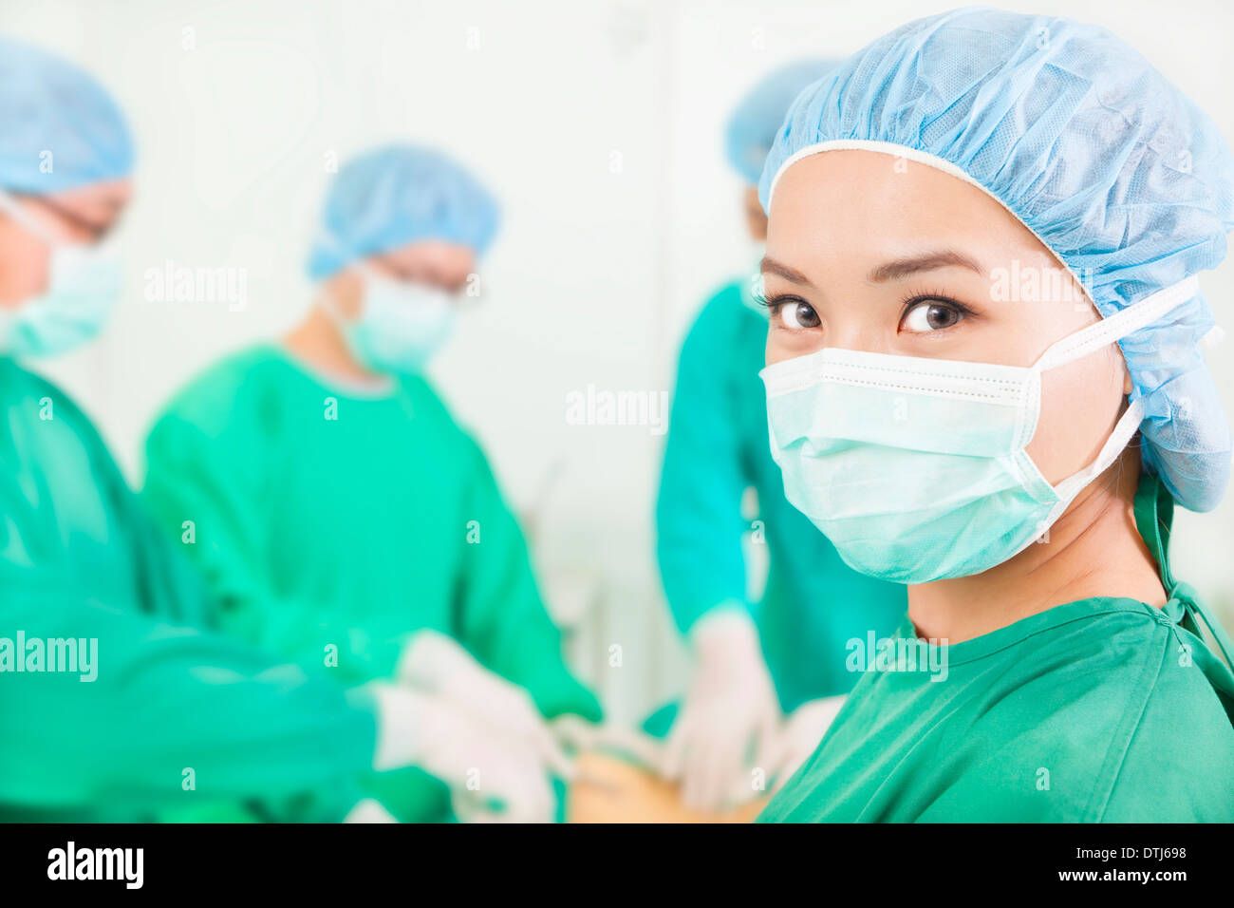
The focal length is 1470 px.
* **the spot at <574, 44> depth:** 159.7 cm
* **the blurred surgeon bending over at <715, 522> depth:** 159.5 cm
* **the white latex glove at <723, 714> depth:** 159.7 cm
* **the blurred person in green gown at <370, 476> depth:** 163.7 cm
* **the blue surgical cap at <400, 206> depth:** 162.3 cm
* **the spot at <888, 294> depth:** 108.6 cm
